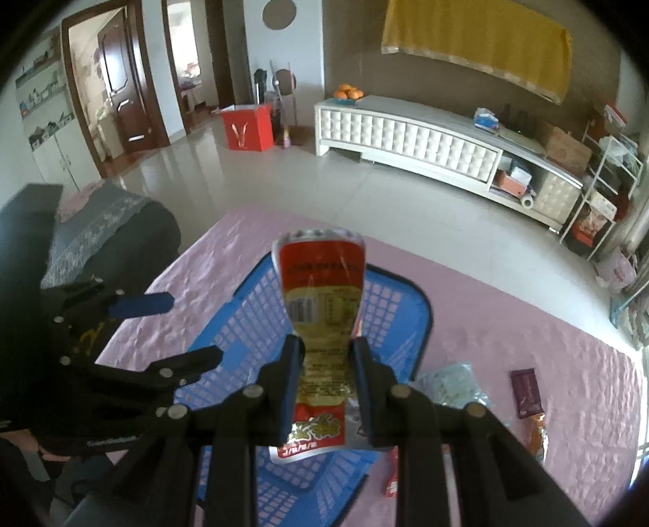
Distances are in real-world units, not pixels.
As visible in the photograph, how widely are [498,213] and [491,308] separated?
121.3cm

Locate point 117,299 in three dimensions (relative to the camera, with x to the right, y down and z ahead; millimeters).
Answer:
(-151, 24, 138)

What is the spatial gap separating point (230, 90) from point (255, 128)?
66.12 inches

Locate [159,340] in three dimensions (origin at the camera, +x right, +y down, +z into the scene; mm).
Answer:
(-260, 117, 326)

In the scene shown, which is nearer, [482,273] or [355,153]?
[482,273]

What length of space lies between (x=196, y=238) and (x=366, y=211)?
2.817ft

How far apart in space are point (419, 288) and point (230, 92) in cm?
340.0

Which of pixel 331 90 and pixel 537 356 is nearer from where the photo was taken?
pixel 537 356

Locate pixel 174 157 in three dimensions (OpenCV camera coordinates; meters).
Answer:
(-1.376, -0.995, 1.897)

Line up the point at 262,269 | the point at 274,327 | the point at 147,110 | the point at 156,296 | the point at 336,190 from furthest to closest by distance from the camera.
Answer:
the point at 147,110, the point at 336,190, the point at 274,327, the point at 262,269, the point at 156,296

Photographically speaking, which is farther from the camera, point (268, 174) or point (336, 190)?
point (268, 174)

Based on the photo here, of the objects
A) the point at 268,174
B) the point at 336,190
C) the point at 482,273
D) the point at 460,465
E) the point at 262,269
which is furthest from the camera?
the point at 268,174

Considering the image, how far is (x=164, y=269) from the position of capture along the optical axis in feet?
2.15

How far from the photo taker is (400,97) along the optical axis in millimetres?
1377

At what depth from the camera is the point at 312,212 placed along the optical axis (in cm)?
124.0

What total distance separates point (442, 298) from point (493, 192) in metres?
1.27

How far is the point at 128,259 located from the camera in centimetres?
52.6

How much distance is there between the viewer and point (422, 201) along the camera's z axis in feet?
4.20

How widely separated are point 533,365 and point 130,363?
25.32 inches

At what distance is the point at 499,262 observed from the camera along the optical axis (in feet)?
3.28

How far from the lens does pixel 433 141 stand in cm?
120.8

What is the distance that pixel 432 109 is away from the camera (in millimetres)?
1248

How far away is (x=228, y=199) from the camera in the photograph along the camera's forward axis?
1354 mm
